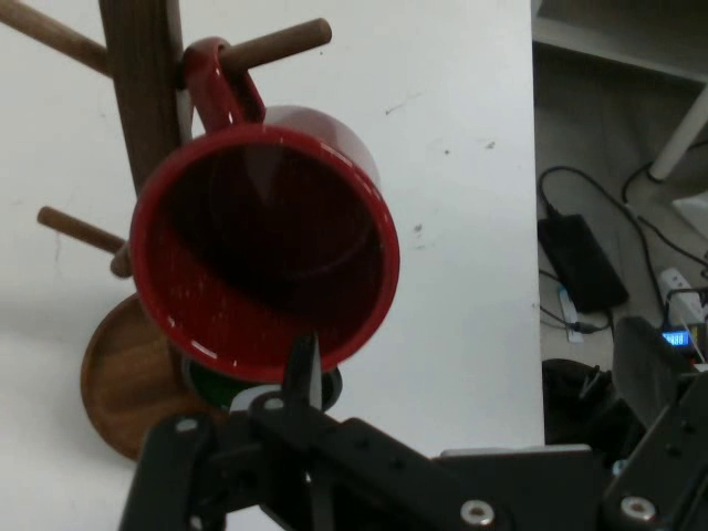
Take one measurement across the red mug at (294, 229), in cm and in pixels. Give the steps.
Physical size ≈ 9.1 cm
Endpoints: (148, 183), (399, 263)
Size in the image = sqrt((399 - 148)^2 + (263 - 183)^2) = 263 px
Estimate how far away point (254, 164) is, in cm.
30.9
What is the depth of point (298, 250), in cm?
33.0
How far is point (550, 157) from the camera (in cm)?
135.6
